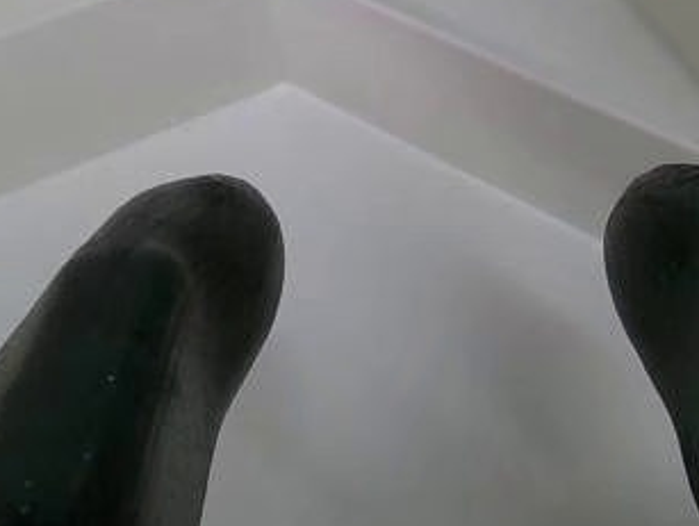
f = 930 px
What's the depth to pixel (x=447, y=294)? Answer in centimeters. -> It's about 12.8 cm away.
In this photo, does pixel (x=133, y=117) lie less than 20 cm from the point the shot was taken from? True or false? -> true
between pixel (x=650, y=269) and pixel (x=51, y=169) which is further from camera -> Pixel (x=51, y=169) is further.
Need depth of pixel (x=251, y=60) from the camera. Answer in centimeters. -> Roughly 14.7 cm.
distance camera pixel (x=390, y=231)
Answer in centimeters. -> Somewhere near 13.5 cm.
